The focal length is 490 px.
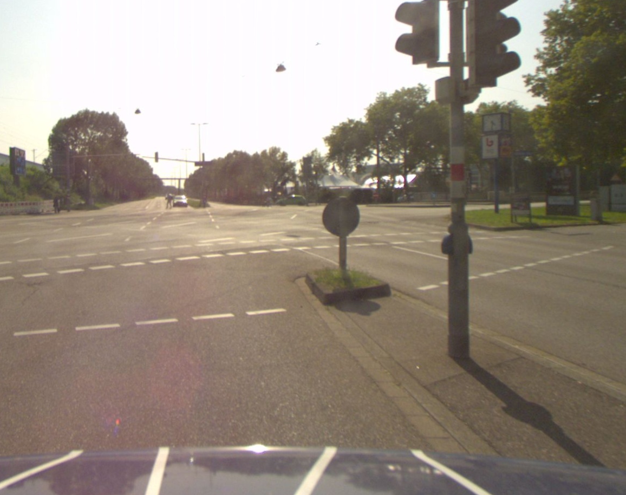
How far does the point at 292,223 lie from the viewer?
2317cm

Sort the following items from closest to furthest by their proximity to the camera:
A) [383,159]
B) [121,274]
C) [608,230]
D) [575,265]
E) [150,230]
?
1. [121,274]
2. [575,265]
3. [150,230]
4. [608,230]
5. [383,159]

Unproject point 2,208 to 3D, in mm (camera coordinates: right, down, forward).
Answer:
(-24914, -2876, 34690)

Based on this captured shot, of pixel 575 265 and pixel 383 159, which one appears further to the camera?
pixel 383 159

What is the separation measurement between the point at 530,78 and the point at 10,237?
38.0 metres

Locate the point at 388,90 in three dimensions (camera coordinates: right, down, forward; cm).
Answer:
(1083, -2545, 8465)

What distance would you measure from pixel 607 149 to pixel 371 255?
33.8 m

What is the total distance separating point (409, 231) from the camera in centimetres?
2055

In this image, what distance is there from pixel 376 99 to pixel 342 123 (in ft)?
35.1

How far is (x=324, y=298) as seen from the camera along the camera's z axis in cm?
747

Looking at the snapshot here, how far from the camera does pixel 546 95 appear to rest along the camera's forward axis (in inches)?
1589

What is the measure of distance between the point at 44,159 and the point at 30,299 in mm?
58706

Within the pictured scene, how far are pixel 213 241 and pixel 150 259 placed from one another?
4049 millimetres

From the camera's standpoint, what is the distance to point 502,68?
15.6ft

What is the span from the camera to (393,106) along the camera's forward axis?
78968 millimetres

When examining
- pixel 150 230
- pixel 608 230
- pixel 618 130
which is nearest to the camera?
pixel 150 230

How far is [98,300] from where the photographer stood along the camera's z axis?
23.8 ft

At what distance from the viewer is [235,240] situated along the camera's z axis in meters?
15.9

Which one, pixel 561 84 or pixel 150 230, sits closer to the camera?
pixel 150 230

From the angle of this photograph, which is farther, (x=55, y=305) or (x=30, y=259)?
(x=30, y=259)

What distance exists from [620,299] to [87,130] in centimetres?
5954

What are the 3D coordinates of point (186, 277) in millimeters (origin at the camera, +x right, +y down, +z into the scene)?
(-2485, 597, 9374)

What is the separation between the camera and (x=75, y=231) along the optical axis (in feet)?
60.3
